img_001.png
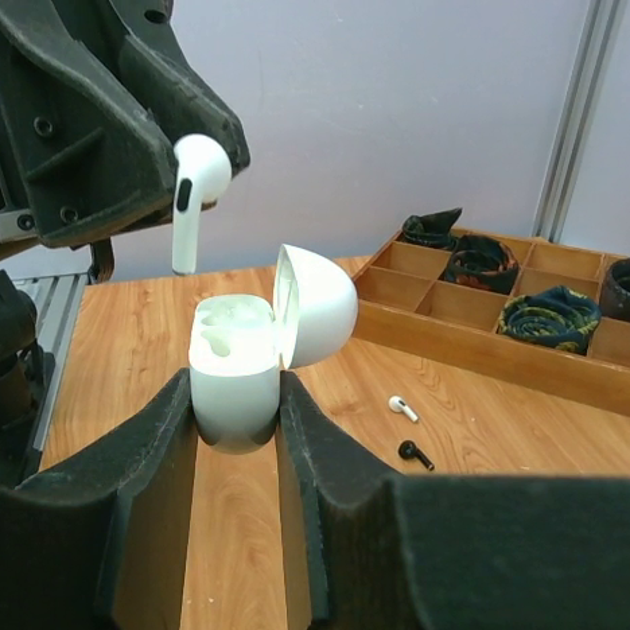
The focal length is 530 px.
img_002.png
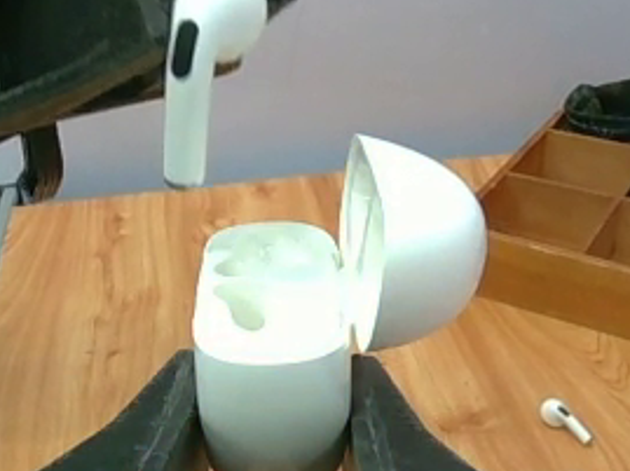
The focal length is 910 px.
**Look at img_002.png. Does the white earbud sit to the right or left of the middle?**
left

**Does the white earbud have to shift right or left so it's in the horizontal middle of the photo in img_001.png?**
right

